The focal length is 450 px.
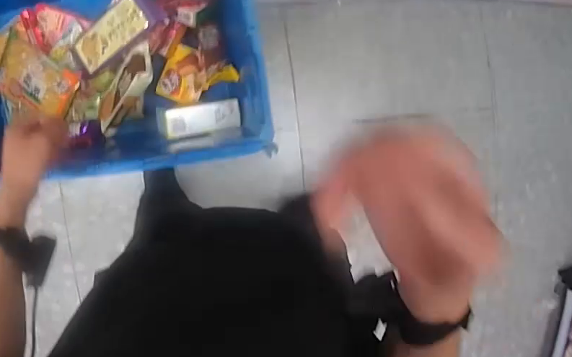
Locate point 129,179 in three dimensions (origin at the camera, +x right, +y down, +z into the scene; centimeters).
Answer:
(-50.9, 0.3, 139.0)

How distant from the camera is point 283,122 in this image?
143.6 cm

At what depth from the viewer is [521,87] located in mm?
1656

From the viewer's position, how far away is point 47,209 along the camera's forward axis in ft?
4.30

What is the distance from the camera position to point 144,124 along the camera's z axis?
0.87m

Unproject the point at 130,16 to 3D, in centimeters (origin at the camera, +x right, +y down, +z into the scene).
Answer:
(-25.9, -28.5, 69.8)

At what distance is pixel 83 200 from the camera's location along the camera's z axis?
1340 millimetres

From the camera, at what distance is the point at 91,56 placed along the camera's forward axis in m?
0.75

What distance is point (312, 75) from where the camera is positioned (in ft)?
4.64

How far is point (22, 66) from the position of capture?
2.414 feet

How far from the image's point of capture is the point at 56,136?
49.0 cm

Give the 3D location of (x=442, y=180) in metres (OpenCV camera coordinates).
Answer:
(0.072, 0.001, 0.193)
